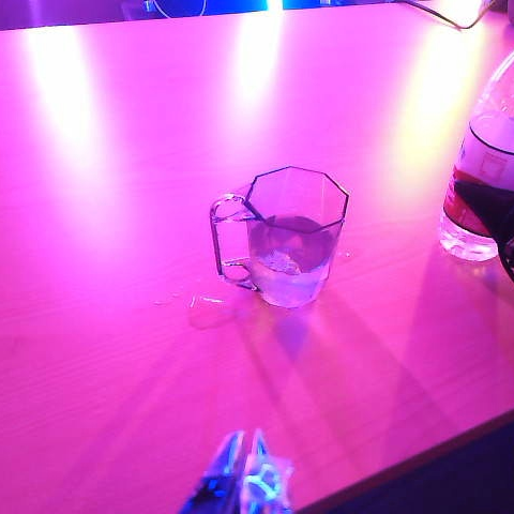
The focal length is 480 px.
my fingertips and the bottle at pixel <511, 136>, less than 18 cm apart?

no

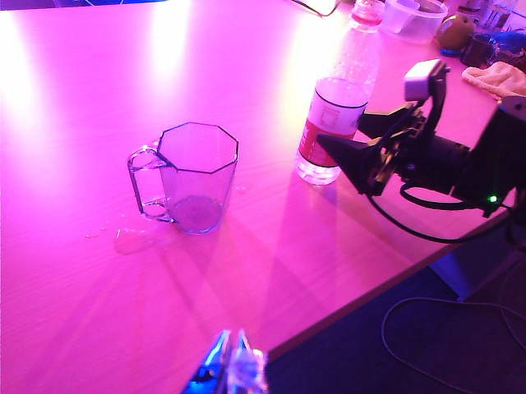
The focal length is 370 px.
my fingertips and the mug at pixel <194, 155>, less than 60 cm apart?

yes

